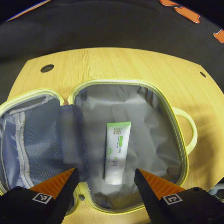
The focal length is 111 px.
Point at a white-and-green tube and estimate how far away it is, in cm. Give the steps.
Location: (116, 152)
Edges: (105, 152), (126, 153)
Apparent size = √((126 − 105)² + (153 − 152)²) = 21 px
Physical size ≈ 4.3 cm
Depth = focal length × physical size / apparent size = 111 × 4.3 / 21 = 22.7 cm
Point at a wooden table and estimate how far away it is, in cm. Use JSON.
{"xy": [128, 64], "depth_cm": 39.2}
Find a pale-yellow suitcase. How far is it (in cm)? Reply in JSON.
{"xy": [128, 83], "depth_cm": 26.1}
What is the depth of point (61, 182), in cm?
10.2
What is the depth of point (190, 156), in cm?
26.6
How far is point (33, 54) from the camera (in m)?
0.346
